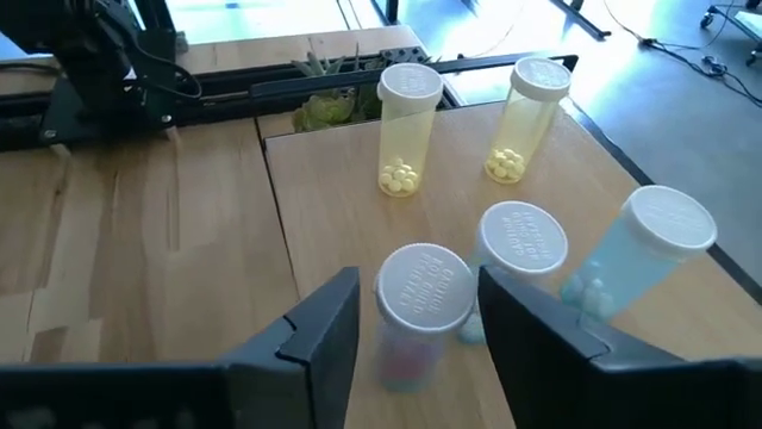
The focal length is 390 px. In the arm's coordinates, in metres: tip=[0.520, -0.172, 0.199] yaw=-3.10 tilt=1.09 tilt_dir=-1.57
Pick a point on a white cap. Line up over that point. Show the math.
White cap: pixel (419, 312)
Spot straight below the gripper: (426, 280)
Error right in the image ≈ -0.004 m
Error up in the image ≈ -0.013 m
Image right, in the arm's axes = (cos(yaw), sin(yaw)) = (cos(-3.10), sin(-3.10)) = (-0.999, -0.042)
Image up, in the arm's axes = (-sin(yaw), cos(yaw)) = (0.042, -0.999)
Move = error right × image right + error up × image up = -0.004 × (-0.999, -0.042) + (-0.013) × (0.042, -0.999) = (0.003, 0.013) m
New position = tip + move = (0.520, -0.172) + (0.003, 0.013) = (0.523, -0.159) m
Length of the move = √(0.003² + 0.013²) = 0.013 m
Lined up to begin with (within 0.02 m)? 0.013 < 0.02, so yes
